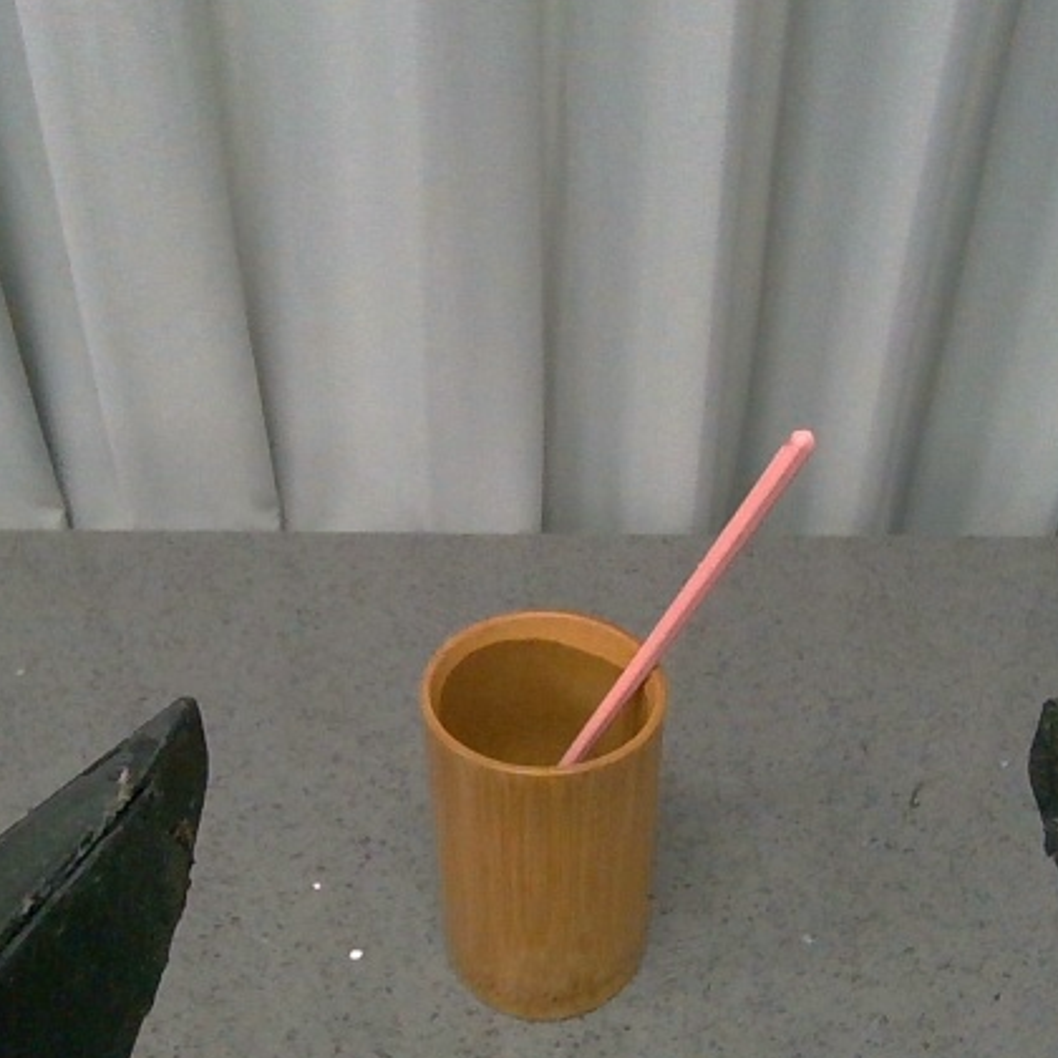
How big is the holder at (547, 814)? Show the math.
Real size ≈ 14.9 cm
Opposite edges: (544, 613), (544, 1021)
Size in pixels = 1021 − 613 = 408 px
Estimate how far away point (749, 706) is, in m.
0.512
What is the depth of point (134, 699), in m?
0.515
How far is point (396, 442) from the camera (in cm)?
62.8
